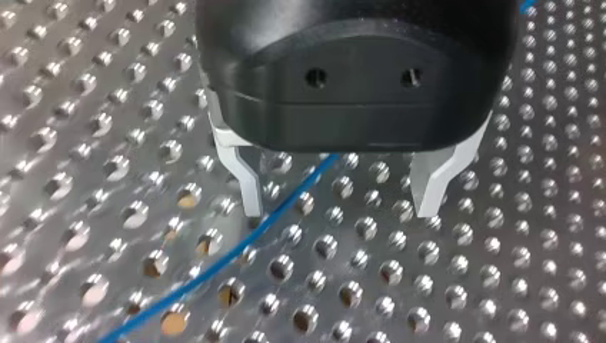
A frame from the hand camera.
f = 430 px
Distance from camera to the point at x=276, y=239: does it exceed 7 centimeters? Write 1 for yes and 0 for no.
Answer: 1
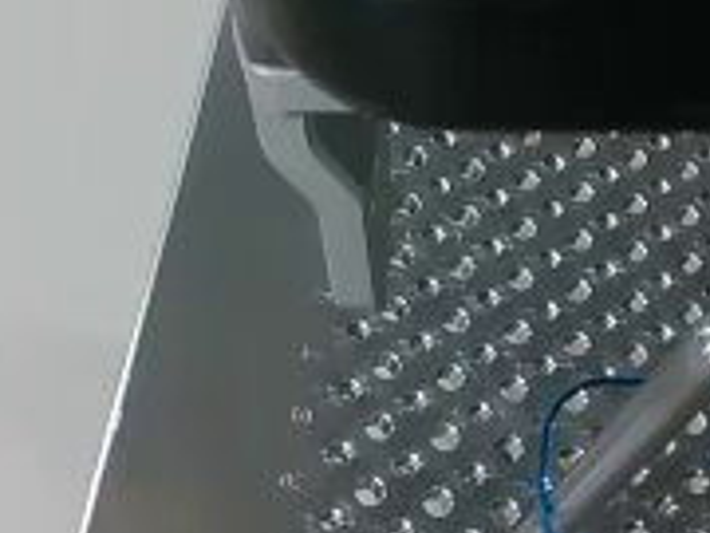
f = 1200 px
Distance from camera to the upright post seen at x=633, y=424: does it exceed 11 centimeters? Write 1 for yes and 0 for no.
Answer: 1
